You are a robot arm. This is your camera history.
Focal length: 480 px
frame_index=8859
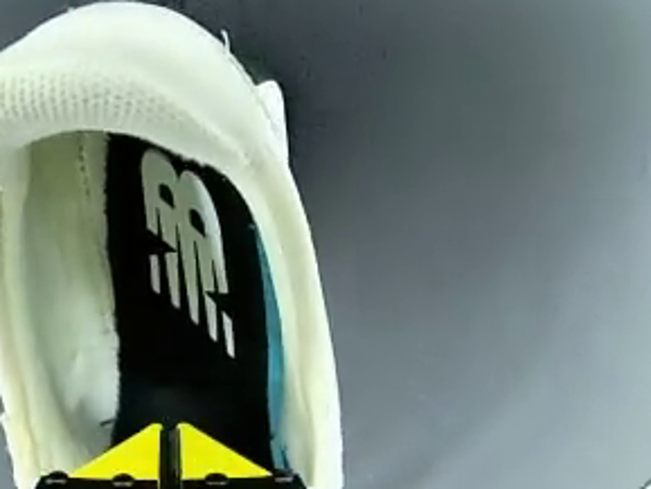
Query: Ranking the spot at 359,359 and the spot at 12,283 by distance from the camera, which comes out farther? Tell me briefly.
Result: The spot at 359,359, it's more distant.
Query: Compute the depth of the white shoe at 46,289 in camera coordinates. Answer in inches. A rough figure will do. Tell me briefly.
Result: Depth: 4 in.
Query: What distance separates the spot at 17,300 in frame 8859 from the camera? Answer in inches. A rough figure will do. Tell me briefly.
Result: I'd estimate 4 in.
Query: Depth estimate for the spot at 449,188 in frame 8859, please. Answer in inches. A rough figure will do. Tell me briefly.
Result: Depth: 8 in.
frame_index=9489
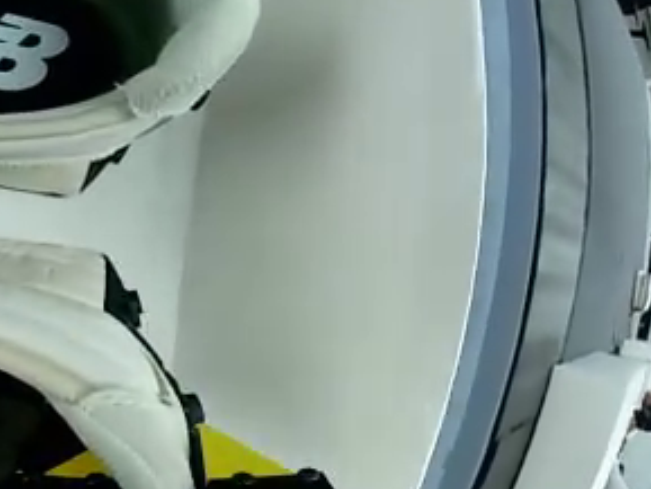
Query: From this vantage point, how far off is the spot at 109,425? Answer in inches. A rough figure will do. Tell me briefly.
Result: That's 3 in.
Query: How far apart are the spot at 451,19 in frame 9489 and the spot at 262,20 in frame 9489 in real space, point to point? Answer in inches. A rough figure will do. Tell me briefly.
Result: roughly 4 in
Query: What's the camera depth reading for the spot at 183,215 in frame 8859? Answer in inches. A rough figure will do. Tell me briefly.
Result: Maybe 5 in.
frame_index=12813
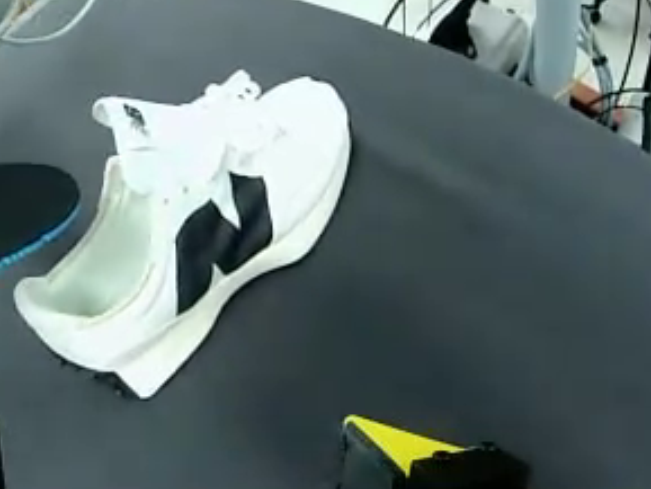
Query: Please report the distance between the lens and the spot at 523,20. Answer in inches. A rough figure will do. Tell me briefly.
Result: Roughly 43 in from the viewpoint.
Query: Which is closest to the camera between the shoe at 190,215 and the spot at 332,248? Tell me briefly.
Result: The shoe at 190,215 sits closer.
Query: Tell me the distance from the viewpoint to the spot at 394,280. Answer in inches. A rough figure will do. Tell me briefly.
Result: 13 in.
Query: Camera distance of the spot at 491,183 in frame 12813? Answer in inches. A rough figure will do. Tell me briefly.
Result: 14 in from the camera.
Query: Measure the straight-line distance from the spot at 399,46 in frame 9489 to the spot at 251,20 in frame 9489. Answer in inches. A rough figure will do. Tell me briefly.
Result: Just about 2 in.
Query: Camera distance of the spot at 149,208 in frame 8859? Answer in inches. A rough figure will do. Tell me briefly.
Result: I'd say 5 in.
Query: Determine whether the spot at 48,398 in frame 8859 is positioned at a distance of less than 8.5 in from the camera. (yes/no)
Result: yes
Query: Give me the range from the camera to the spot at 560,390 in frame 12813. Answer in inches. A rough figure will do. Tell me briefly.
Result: 11 in or so.
